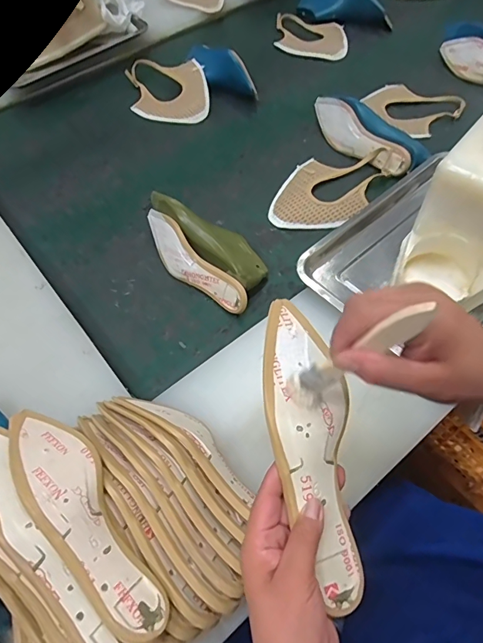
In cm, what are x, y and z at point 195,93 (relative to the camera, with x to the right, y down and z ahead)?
(-10.6, -52.7, 96.0)

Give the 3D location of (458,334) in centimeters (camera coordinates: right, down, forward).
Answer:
(12.9, 0.8, 24.8)

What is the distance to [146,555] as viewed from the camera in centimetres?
38.2

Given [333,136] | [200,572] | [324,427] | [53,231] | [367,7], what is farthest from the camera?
[367,7]

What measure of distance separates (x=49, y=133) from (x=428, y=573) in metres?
1.085

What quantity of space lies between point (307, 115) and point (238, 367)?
607 millimetres

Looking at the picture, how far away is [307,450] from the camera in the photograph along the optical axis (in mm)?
323

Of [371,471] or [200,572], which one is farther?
[371,471]

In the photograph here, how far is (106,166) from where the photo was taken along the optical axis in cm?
87.2

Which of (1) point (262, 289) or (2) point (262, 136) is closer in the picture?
(1) point (262, 289)

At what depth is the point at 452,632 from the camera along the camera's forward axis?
314mm

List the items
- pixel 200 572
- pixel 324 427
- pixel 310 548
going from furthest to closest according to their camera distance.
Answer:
pixel 200 572 → pixel 324 427 → pixel 310 548

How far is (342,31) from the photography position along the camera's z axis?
3.665 feet

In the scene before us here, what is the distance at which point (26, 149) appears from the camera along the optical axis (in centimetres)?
93.1

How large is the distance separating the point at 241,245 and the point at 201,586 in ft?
1.561

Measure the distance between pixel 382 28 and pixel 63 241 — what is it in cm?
102.6

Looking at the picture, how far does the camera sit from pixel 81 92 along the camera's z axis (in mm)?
1066

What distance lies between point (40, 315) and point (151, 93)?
0.681 meters

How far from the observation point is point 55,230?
76.5cm

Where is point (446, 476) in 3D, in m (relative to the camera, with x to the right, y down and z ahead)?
(0.449, 0.340, 0.912)

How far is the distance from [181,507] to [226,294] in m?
0.324

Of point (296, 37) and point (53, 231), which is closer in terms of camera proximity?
point (53, 231)

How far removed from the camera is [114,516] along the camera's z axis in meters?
0.392
